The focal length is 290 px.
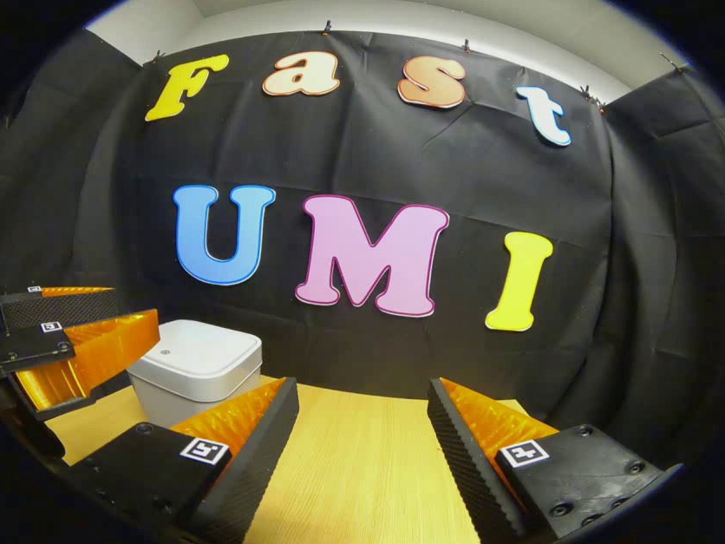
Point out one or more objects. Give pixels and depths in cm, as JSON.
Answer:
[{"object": "worktop", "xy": [361, 481], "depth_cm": 40.2}, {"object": "bin", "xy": [196, 367], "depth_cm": 30.8}]

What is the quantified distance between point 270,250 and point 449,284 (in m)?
0.464

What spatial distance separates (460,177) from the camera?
653 mm

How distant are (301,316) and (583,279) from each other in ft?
2.833

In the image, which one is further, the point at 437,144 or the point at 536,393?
the point at 536,393

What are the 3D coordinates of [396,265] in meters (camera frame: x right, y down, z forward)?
(0.083, -0.019, 0.662)

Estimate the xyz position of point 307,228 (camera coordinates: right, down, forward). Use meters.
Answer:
(-0.136, -0.121, 0.665)

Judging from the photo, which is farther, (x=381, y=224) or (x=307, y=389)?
(x=307, y=389)

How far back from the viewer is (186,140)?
600 millimetres

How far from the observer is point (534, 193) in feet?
2.137

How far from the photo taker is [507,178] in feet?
2.136

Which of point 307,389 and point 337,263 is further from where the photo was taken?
point 307,389

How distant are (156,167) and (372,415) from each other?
1028mm

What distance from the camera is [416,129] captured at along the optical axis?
64.6 cm

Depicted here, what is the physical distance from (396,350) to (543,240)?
21.32 inches

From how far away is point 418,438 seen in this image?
57.1cm

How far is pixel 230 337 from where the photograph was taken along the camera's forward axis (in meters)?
0.445

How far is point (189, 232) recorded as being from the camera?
66.1 cm
